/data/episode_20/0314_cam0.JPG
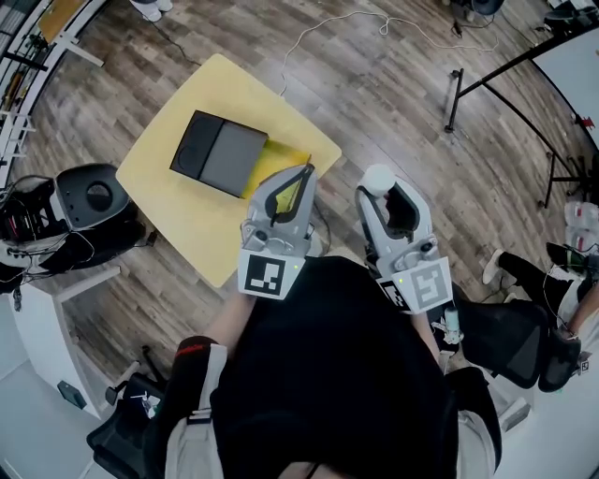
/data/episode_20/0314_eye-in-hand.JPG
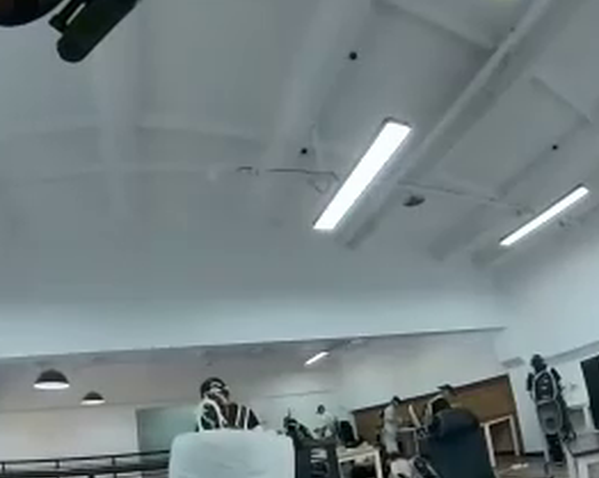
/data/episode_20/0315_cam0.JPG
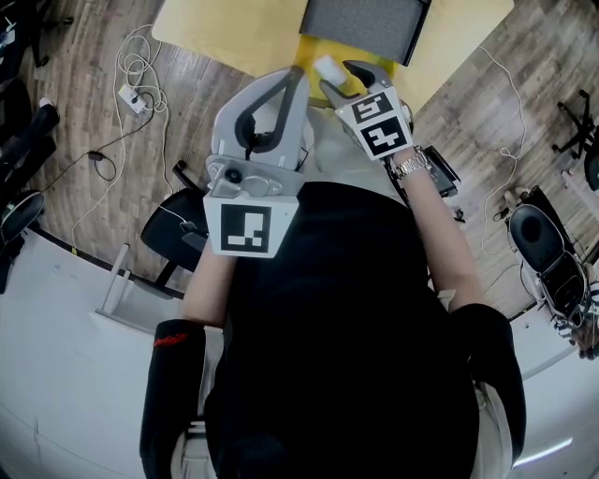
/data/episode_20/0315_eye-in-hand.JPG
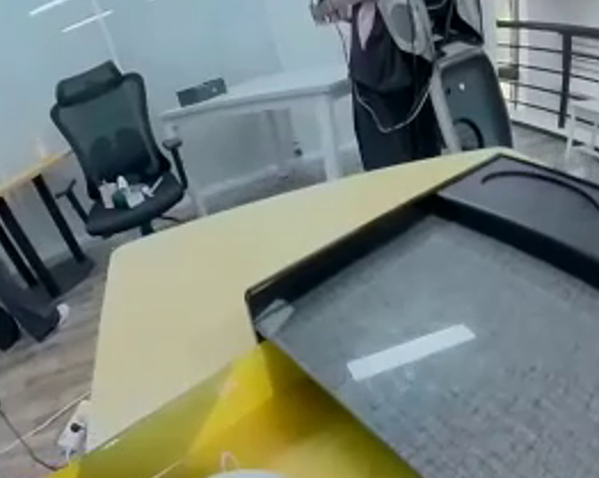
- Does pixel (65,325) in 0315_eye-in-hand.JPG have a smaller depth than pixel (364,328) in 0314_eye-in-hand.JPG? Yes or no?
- yes
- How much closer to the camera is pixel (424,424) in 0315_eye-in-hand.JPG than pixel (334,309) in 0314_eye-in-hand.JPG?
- 3.92 m
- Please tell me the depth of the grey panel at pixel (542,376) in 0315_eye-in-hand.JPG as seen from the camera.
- around 0.11 m
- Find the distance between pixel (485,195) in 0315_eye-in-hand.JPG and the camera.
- around 0.21 m
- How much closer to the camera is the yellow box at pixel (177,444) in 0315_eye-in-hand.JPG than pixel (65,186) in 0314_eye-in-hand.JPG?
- 2.79 m
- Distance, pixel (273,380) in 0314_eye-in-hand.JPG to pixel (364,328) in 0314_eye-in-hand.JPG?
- around 2.52 m
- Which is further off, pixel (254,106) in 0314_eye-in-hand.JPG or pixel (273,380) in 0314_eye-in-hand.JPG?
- pixel (273,380) in 0314_eye-in-hand.JPG
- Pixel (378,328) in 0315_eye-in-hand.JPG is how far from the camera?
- around 0.14 m
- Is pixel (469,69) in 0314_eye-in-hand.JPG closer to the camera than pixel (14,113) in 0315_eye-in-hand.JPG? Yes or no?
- no
